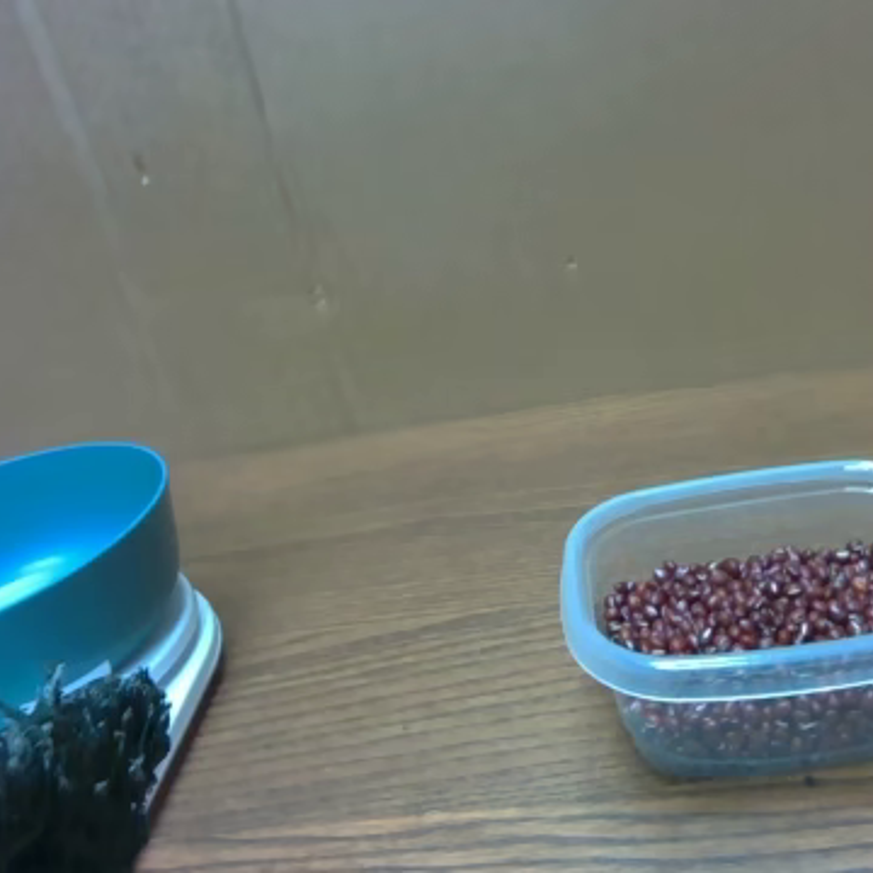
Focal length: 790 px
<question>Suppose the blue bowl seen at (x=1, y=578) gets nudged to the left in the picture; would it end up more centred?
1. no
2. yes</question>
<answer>1.</answer>
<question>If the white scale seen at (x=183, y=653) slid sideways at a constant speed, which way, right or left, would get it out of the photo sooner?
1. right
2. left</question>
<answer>2.</answer>
